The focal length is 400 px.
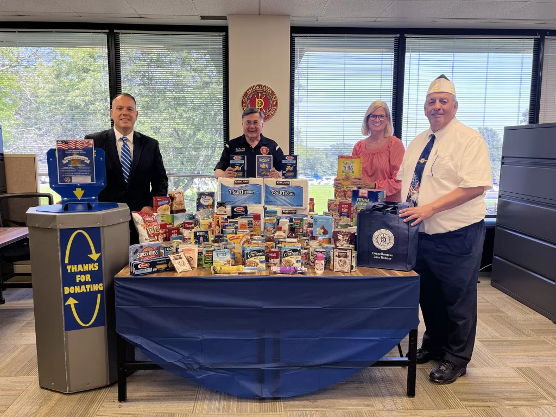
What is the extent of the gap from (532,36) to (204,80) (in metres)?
4.17

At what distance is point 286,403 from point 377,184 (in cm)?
166

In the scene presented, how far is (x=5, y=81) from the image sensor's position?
4.90 meters

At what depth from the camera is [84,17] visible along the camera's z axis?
181 inches

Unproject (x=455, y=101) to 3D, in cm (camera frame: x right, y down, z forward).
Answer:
(106, -64, 241)

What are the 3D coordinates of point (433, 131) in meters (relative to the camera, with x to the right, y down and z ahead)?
(0.97, -0.48, 2.50)

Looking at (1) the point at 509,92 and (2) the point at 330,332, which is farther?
(1) the point at 509,92

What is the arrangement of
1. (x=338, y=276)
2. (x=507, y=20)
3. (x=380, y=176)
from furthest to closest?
(x=507, y=20) > (x=380, y=176) > (x=338, y=276)

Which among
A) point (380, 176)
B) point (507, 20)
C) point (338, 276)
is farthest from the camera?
point (507, 20)

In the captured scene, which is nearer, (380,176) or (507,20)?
(380,176)

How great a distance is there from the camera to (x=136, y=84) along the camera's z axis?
4996 mm

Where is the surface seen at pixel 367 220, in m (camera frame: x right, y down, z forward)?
(0.49, 0.07, 2.18)

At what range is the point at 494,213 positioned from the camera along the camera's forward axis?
5.24 m

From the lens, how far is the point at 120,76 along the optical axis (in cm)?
497

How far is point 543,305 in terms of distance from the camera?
3.58 metres

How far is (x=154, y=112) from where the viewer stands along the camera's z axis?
198 inches

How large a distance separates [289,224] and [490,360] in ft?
5.58

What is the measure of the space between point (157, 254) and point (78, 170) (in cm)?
66

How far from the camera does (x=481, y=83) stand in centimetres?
516

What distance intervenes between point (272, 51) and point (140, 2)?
4.90 ft

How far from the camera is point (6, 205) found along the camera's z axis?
397 centimetres

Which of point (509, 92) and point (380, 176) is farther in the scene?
point (509, 92)

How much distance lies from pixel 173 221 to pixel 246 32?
3.00 meters
